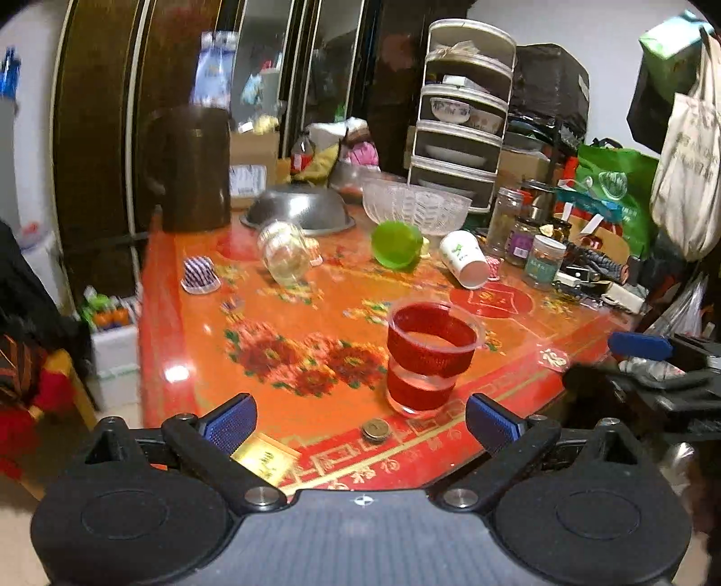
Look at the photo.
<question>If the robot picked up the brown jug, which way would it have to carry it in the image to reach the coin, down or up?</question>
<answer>down</answer>
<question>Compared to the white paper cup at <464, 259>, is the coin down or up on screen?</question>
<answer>down</answer>
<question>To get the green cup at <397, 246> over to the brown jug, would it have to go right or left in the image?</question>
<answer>left</answer>
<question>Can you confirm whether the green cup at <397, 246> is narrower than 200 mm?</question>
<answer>yes</answer>
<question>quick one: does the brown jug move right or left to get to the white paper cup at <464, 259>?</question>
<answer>right</answer>
